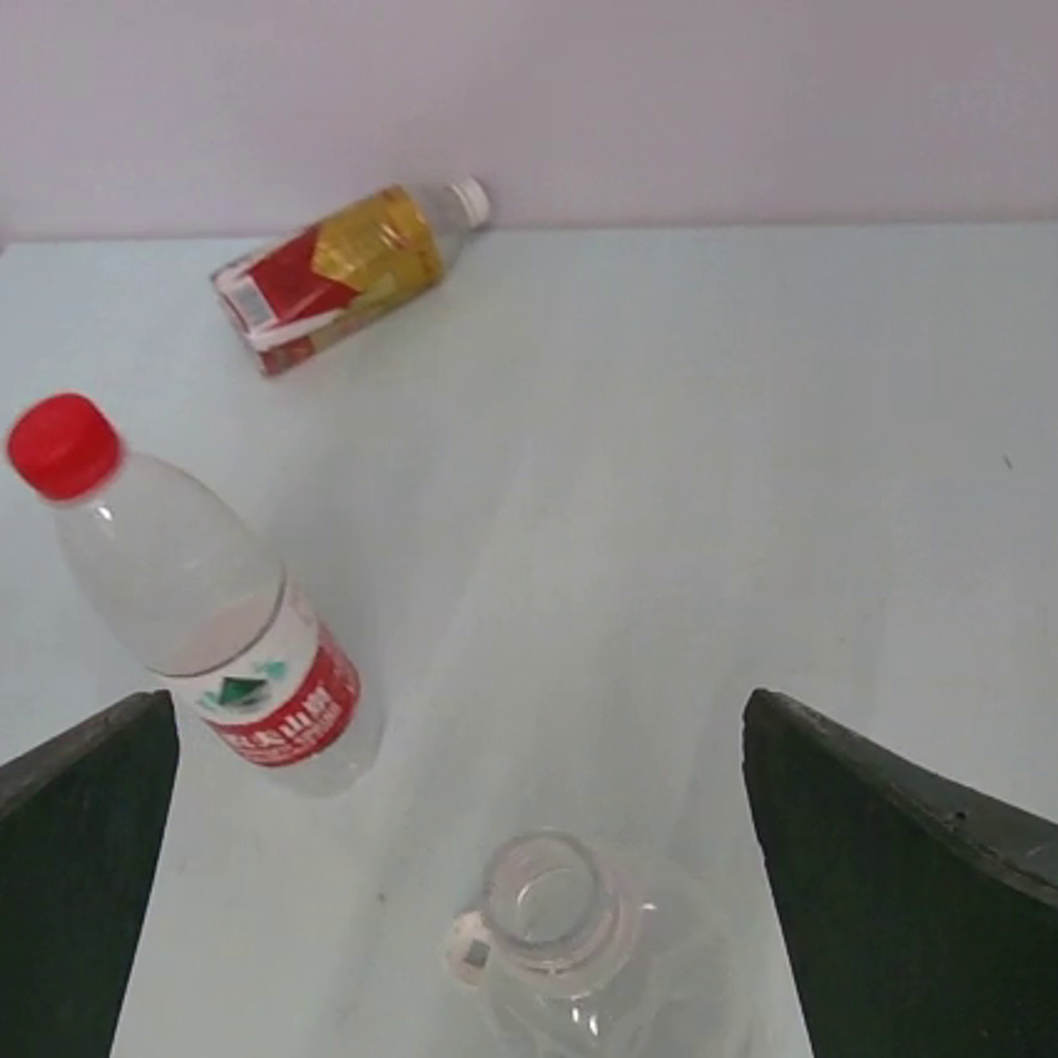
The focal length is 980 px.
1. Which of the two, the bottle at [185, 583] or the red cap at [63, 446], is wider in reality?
the bottle
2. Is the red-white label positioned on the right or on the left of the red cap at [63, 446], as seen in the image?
right
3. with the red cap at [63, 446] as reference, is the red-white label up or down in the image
down
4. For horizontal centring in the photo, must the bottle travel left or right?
right
